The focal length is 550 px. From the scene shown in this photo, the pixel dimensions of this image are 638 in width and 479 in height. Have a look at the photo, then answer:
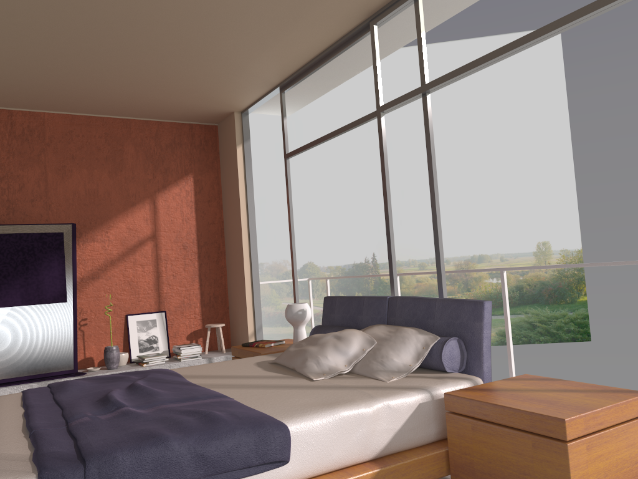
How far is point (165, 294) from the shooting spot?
6654 mm

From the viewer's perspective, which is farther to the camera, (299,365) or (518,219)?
(518,219)

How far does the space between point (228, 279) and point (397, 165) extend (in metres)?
17.2

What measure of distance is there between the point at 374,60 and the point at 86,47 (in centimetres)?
239

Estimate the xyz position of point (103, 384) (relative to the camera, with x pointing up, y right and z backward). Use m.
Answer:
(-0.84, -1.25, -3.19)

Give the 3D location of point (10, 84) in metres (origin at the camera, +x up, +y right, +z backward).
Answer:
(1.49, -2.97, -5.31)

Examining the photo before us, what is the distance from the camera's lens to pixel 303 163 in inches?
941

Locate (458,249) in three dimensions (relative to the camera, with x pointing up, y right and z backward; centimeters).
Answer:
(-42, 574, -2269)

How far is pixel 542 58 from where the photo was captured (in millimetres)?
22503

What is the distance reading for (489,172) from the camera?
891 inches

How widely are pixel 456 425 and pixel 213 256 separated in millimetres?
4977

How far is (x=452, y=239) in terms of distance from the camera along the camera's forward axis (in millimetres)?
22741

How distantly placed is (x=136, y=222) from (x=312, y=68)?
9.30ft

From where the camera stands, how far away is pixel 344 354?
125 inches

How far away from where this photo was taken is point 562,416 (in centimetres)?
202

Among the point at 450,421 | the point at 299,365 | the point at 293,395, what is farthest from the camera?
the point at 299,365

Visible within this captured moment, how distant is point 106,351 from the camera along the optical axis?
5910mm

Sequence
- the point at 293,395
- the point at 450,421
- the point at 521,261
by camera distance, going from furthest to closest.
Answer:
the point at 521,261, the point at 293,395, the point at 450,421

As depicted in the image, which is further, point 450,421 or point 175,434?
point 450,421

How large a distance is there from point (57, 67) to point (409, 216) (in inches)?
752

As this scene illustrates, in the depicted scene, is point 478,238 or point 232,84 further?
point 478,238

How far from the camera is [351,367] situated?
3.11 meters

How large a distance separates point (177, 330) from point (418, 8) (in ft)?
15.0
